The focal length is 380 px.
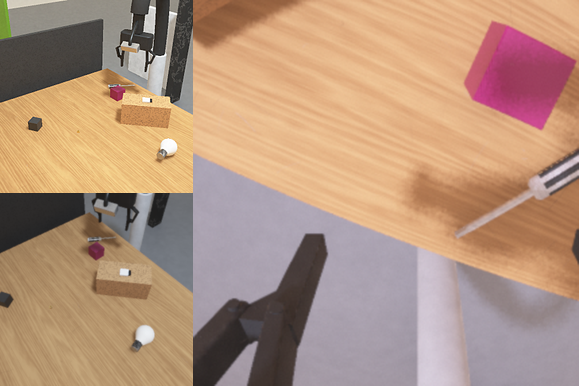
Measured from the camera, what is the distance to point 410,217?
11.62 inches

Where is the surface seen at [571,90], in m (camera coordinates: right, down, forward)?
(0.129, -0.070, 0.236)

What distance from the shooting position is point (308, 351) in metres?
1.464

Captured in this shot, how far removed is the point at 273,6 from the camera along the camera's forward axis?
225mm

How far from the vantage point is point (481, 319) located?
1.301 m

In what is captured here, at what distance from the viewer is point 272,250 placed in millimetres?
1214

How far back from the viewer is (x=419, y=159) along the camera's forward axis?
27.1cm

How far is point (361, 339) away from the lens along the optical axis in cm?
139.5

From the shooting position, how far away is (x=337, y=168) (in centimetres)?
27.9

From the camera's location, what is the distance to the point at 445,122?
0.256 meters
